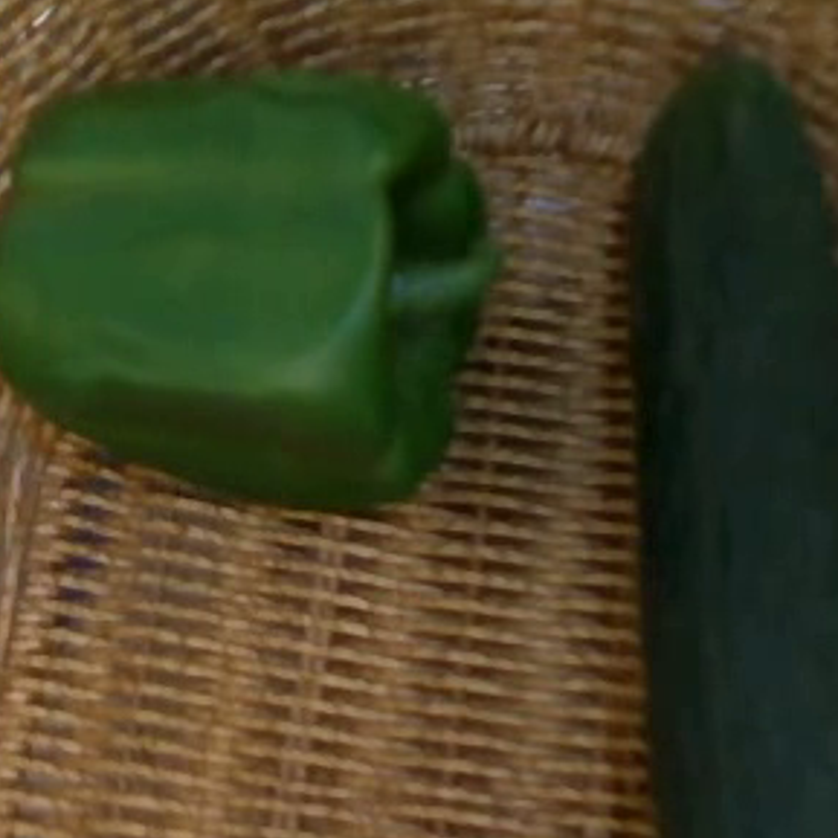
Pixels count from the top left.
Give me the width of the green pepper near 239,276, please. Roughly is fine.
Approximately 3 inches.
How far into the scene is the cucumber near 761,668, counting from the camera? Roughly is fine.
Approximately 11 inches.
